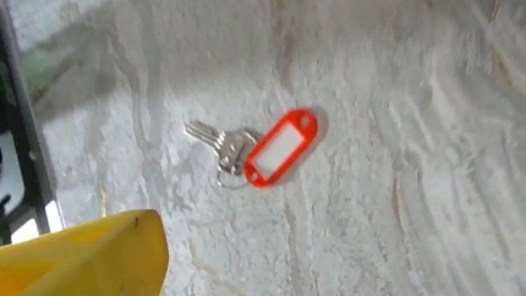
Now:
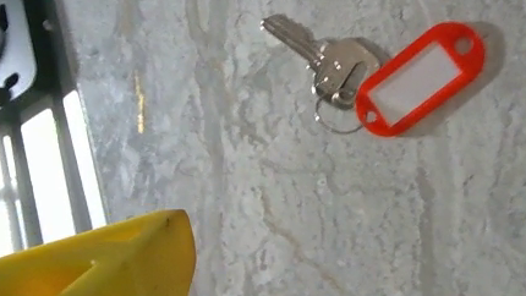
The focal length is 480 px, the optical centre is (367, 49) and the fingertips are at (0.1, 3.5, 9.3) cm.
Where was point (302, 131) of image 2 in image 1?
[214, 195]
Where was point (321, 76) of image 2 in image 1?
[222, 156]
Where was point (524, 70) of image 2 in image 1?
[339, 131]
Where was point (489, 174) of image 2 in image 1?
[325, 198]
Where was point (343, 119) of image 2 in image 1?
[238, 181]
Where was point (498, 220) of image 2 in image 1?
[332, 226]
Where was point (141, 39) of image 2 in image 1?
[103, 154]
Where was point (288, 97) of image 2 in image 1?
[203, 174]
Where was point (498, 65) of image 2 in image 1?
[325, 130]
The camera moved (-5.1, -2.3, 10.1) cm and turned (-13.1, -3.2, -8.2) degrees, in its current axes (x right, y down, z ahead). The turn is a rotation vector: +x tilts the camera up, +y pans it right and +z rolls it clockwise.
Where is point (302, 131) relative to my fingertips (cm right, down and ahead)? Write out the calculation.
Match in image 1: (214, 195)
Lens distortion: small
Corrected for the turn = (214, 195) rotated by (13.1, 3.2, 8.2) degrees = (237, 60)
Parallax in y = 60 - 131 = -71 px
Pixels from centre = 60 - 49 = 11 px
Depth = (focal length * move down - pixels from centre * move ahead) / parallax = (480 * (-2.3) - 11 * 10.1) / (-71) = (-1104 - 111.1) / (-71) = -1215.1 / (-71) = 17.1 cm
Right of the camera = (x - centre x) * depth / focal length = (302 - 367) * 17.1 / 480 = -2.3 cm
Down from the camera = (y - centre y) * depth / focal length = (131 - 49) * 17.1 / 480 = 2.9 cm
Offset = (right, down, depth) - fingertips = (-2.3, 2.9, 17.1) - (0.1, 3.5, 9.3) = (-2.4, -0.6, 7.8) cm
If I closed now, would that point be between the fingertips? no
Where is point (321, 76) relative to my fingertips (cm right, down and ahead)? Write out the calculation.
Match in image 1: (222, 156)
Lens distortion: small
Corrected for the turn = (222, 156) rotated by (13.1, 3.2, 8.2) degrees = (248, 25)
Parallax in x = 248 - 321 = -73 px
Pixels from centre = 248 - 367 = -119 px
Depth = (focal length * move right - pixels from centre * move ahead) / parallax = (480 * (-5.1) - (-119) * 10.1) / (-73) = (-2448 - (-1201.9)) / (-73) = -1246.1 / (-73) = 17.1 cm
Right of the camera = (x - centre x) * depth / focal length = (321 - 367) * 17.1 / 480 = -1.6 cm
Down from the camera = (y - centre y) * depth / focal length = (76 - 49) * 17.1 / 480 = 1.0 cm
Offset = (right, down, depth) - fingertips = (-1.6, 1.0, 17.1) - (0.1, 3.5, 9.3) = (-1.7, -2.5, 7.8) cm
If I closed now, would that point be between the fingertips? no
